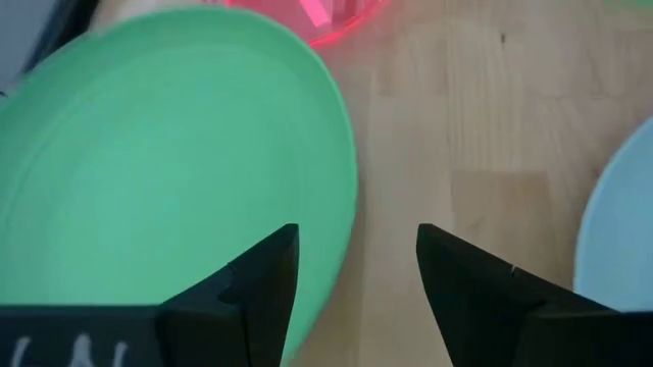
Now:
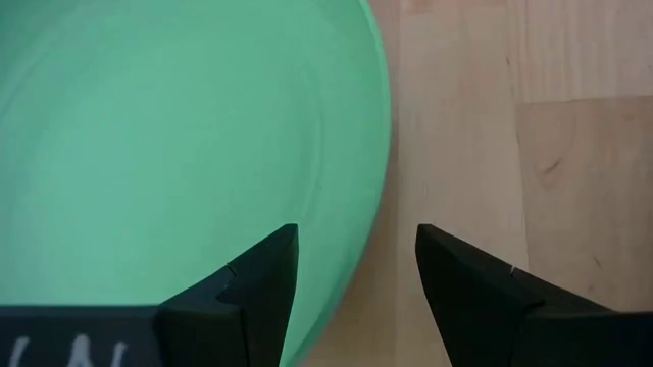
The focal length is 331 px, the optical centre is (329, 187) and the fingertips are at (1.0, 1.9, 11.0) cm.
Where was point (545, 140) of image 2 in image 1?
[472, 201]
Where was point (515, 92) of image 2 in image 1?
[452, 161]
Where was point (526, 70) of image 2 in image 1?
[460, 146]
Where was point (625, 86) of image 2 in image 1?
[527, 164]
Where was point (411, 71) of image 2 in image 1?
[377, 141]
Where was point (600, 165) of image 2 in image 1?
[509, 224]
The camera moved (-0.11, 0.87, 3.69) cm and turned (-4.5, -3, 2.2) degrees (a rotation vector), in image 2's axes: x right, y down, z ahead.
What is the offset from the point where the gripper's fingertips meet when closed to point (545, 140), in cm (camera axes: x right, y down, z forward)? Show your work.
In image 1: (472, 201)
Lens distortion: small
Corrected for the turn = (472, 201) rotated by (4.5, 3, -2.2) degrees = (493, 169)
Shift in x = 493 - 545 = -52 px
Pixels from centre = 493 - 329 = 164 px
Depth = (focal length · move right - pixels from centre · move ahead) / shift = (331 · (-0.11) - 164 · 3.69) / (-52) = (-36.41 - 605.16) / (-52) = -641.57 / (-52) = 12.3 cm
Right of the camera = (x - centre x) · depth / focal length = (545 - 329) · 12.3 / 331 = 8.0 cm
Down from the camera = (y - centre y) · depth / focal length = (140 - 187) · 12.3 / 331 = -1.7 cm
Offset = (right, down, depth) - fingertips = (8.0, -1.7, 12.3) - (1.0, 1.9, 11.0) = (7.0, -3.6, 1.3) cm
Between the fingers? no
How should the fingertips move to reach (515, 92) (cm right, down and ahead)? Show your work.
In image 1: (452, 161)
Lens distortion: small
Corrected for the turn = (452, 161) rotated by (4.5, 3, -2.2) degrees = (472, 129)
Shift in x = 472 - 515 = -43 px
Pixels from centre = 472 - 329 = 143 px
Depth = (focal length · move right - pixels from centre · move ahead) / shift = (331 · (-0.11) - 143 · 3.69) / (-43) = (-36.41 - 527.67) / (-43) = -564.08 / (-43) = 13.1 cm
Right of the camera = (x - centre x) · depth / focal length = (515 - 329) · 13.1 / 331 = 7.4 cm
Down from the camera = (y - centre y) · depth / focal length = (92 - 187) · 13.1 / 331 = -3.8 cm
Offset = (right, down, depth) - fingertips = (7.4, -3.8, 13.1) - (1.0, 1.9, 11.0) = (6.4, -5.7, 2.1) cm
Between the fingers? no
